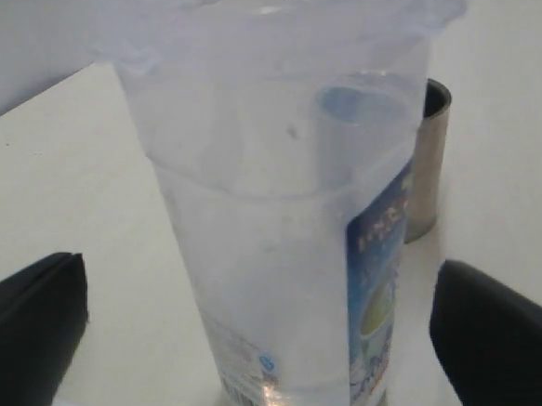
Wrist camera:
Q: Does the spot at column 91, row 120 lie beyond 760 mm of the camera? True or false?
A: false
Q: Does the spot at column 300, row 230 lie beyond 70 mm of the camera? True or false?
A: true
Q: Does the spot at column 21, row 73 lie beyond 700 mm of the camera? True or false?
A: false
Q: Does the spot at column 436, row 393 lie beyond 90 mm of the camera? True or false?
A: true
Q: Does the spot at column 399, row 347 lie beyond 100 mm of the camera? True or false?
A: true
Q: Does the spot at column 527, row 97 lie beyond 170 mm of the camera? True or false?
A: true
